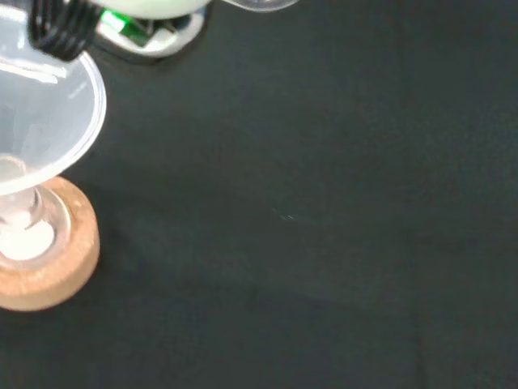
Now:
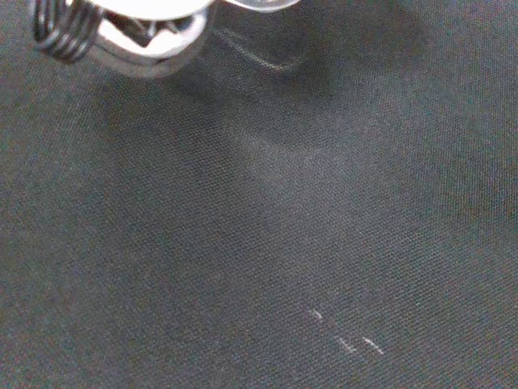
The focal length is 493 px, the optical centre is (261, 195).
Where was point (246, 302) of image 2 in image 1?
[256, 205]
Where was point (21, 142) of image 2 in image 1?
[180, 160]
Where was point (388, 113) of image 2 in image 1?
[300, 146]
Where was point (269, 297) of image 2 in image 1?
[264, 204]
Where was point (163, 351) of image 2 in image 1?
[233, 218]
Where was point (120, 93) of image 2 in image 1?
[208, 144]
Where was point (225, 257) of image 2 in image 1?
[248, 192]
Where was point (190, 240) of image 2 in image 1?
[237, 188]
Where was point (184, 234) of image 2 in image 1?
[235, 186]
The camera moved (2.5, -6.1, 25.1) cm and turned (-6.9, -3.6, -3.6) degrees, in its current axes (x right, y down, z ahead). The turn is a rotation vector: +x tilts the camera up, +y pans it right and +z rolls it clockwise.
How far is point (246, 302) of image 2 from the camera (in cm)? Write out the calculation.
Same point in image 1: (256, 205)
Lens distortion: small
Corrected for the turn = (256, 205) rotated by (6.9, 3.6, 3.6) degrees = (288, 146)
Shift in y = 146 − 302 = -156 px
Pixels from centre = 146 − 195 = -49 px
Depth = (focal length × move down − pixels from centre × move ahead) ÷ shift = (493 × (-6.1) − (-49) × 25.1) ÷ (-156) = (-3007.3 − (-1229.9)) ÷ (-156) = -1777.4 ÷ (-156) = 11.4 cm
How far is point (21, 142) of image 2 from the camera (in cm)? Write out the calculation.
Same point in image 1: (180, 160)
Lens distortion: small
Corrected for the turn = (180, 160) rotated by (6.9, 3.6, 3.6) degrees = (215, 96)
Shift in x = 215 − 21 = 194 px
Pixels from centre = 215 − 261 = -46 px
Depth = (focal length × move right − pixels from centre × move ahead) ÷ shift = (493 × 2.5 − (-46) × 25.1) ÷ 194 = (1232.5 − (-1154.6)) ÷ 194 = 2387.1 ÷ 194 = 12.3 cm
